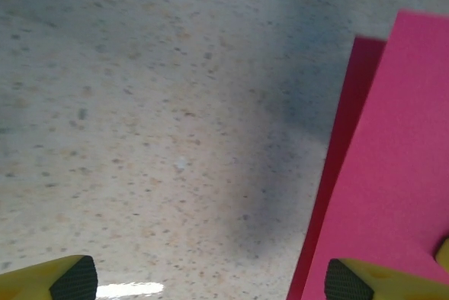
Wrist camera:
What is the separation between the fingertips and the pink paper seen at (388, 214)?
I'd put it at 10.6 cm.

